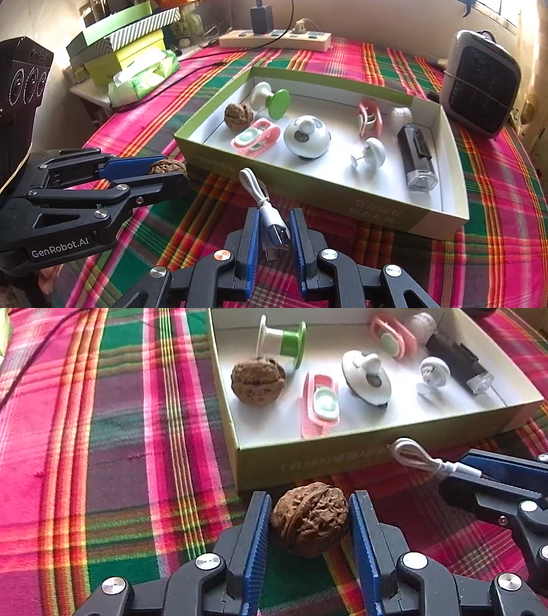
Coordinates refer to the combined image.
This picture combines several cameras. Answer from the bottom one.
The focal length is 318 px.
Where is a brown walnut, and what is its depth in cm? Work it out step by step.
Location: (311, 519)
Opposite edges: (276, 535), (347, 503)
Apparent span = √((347 - 276)² + (535 - 503)²) = 78 px
Actual span ≈ 2.8 cm
Depth = focal length × actual span / apparent span = 318 × 2.8 / 78 = 11.4 cm
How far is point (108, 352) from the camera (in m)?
0.203
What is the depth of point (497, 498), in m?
0.121
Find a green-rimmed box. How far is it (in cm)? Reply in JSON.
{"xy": [360, 459], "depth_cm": 16.5}
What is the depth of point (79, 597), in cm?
9.9
